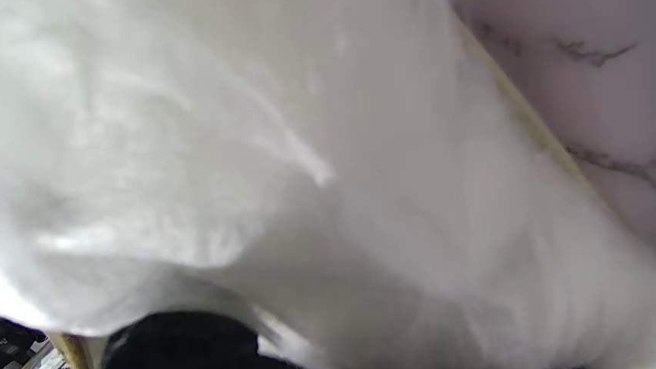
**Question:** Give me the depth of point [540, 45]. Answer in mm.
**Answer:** Its depth is about 100 mm.

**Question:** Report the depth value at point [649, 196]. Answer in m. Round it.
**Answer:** Close to 0.11 m.

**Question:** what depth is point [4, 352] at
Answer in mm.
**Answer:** Depth: 287 mm.

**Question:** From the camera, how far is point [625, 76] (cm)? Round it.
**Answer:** It's roughly 9 cm from the lens.

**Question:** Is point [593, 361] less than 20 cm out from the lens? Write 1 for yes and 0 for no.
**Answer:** 1

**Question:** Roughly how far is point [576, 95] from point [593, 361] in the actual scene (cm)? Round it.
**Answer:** Somewhere around 7 cm.

